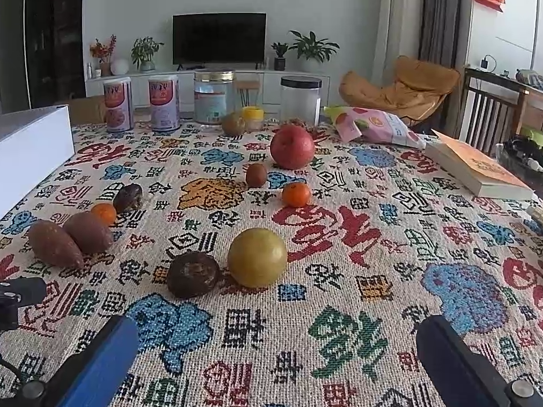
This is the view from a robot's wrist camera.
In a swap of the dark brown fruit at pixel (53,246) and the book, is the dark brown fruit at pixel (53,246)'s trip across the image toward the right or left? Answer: right
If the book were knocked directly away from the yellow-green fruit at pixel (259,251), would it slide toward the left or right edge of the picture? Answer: right
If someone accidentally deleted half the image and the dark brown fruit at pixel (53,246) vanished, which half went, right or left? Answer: left
